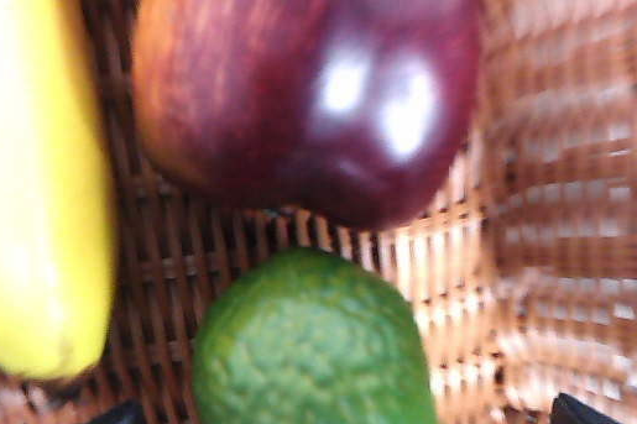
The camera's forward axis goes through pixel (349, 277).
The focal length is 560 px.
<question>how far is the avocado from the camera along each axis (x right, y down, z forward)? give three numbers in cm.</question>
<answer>(-0.6, 2.4, 9.9)</answer>
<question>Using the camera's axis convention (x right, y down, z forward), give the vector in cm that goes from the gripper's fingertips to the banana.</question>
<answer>(-6.0, -4.7, -2.3)</answer>
